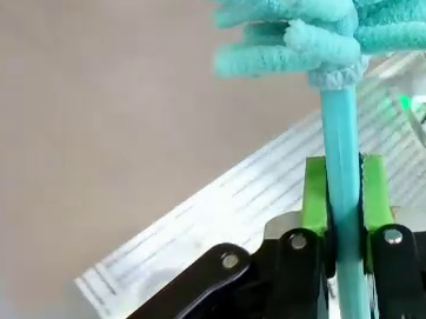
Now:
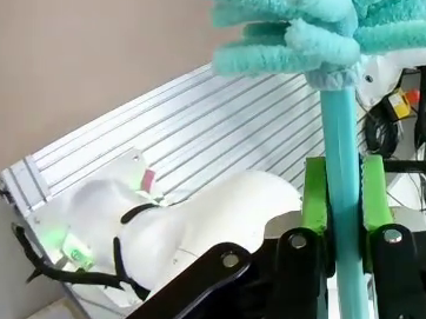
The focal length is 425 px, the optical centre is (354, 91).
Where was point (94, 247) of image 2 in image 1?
out of view
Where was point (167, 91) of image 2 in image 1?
[224, 174]
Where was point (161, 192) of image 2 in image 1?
hidden
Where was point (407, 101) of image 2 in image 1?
out of view
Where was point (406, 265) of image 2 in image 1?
on the gripper
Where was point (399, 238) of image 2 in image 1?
on the gripper
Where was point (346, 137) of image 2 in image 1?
moved
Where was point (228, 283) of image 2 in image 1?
on the gripper
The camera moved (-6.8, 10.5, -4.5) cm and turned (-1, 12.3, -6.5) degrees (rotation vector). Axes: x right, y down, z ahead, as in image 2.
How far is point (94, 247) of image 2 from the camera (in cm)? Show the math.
Match in image 1: out of view, so can't triangulate
Depth ≈ 54.3 cm
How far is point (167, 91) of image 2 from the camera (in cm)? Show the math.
Match in image 1: (224, 174)
Lens distortion: too large to triangulate
Depth ≈ 72.8 cm
